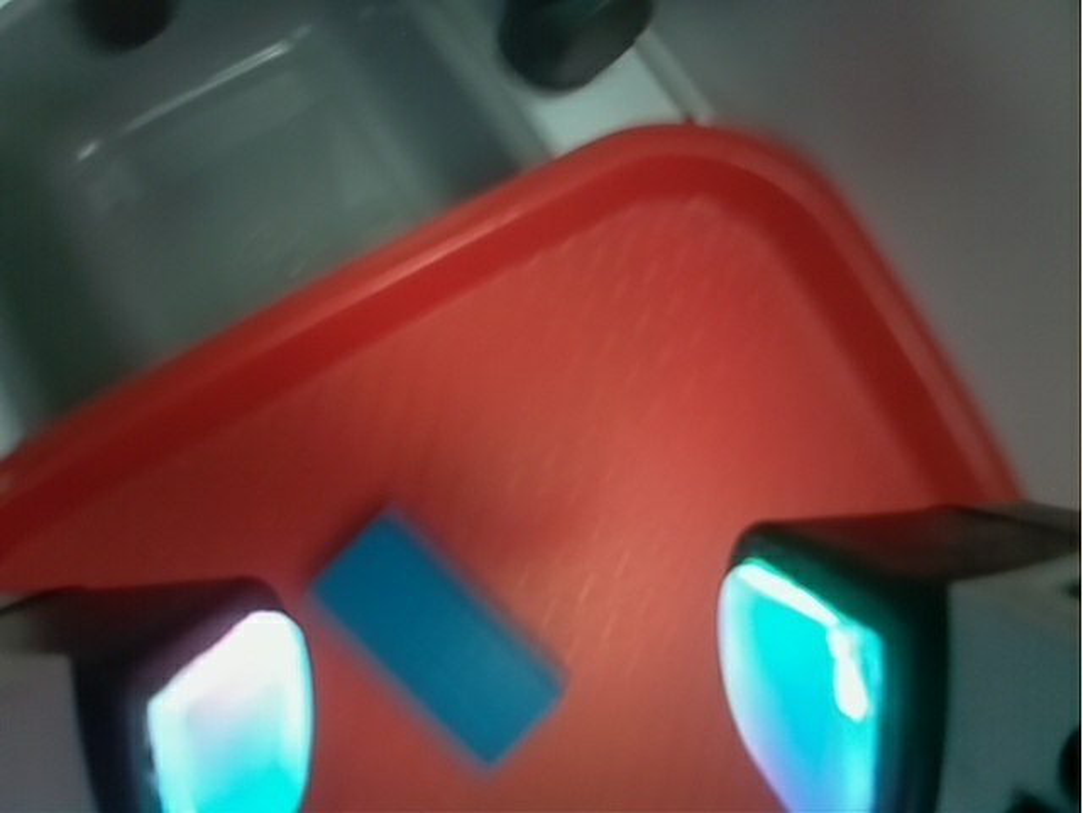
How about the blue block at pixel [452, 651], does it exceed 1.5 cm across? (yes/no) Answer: Yes
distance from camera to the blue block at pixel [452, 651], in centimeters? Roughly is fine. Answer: 14 cm
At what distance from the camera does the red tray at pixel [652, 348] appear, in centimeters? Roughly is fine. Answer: 15 cm
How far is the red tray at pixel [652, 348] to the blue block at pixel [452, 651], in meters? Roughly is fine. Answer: 0.10 m
